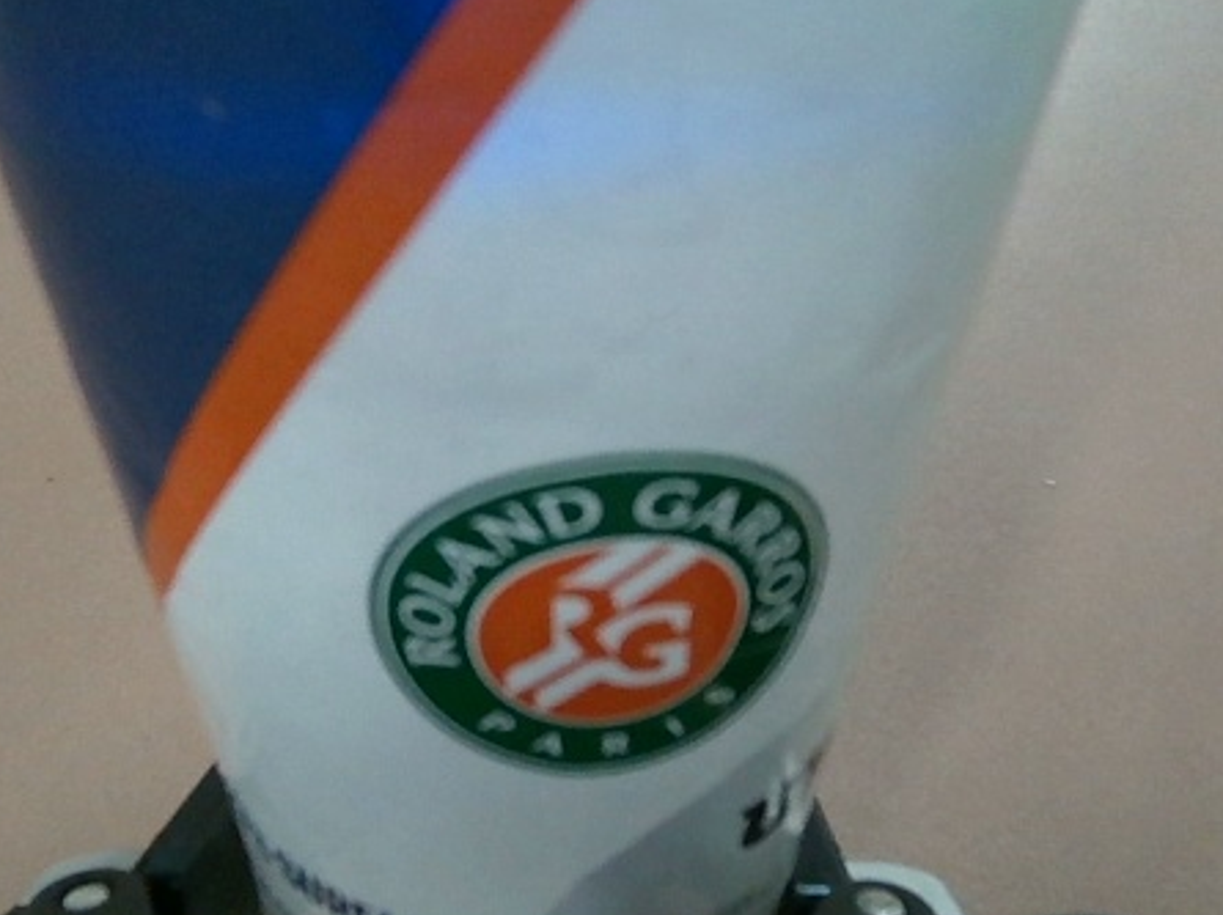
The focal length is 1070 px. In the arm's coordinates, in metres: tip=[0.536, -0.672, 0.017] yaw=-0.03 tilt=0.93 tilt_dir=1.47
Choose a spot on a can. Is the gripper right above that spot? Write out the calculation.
Can: at (512, 147)
Spot straight below the gripper: (509, 884)
Error right in the picture ~ -0.004 m
Error up in the picture ~ -0.033 m, ignoring height (the point only appears above the landing spot because of the viewpoint)
Picture right, in the arm's axes = (cos(yaw), sin(yaw)) = (cos(-0.03), sin(-0.03)) = (1.000, -0.030)
Picture up, in the arm's axes = (-sin(yaw), cos(yaw)) = (0.030, 1.000)
Move = error right * picture right + error up * picture up = -0.004 * (1.000, -0.030) + (-0.033) * (0.030, 1.000) = (-0.005, -0.033) m
Target = tip + move = (0.536, -0.672) + (-0.005, -0.033) = (0.531, -0.705) m
Length of the move = sqrt((-0.005)**2 + (-0.033)**2) = 0.033 m
Lined up (within 0.02 m)? 0.033 >= 0.02, so no
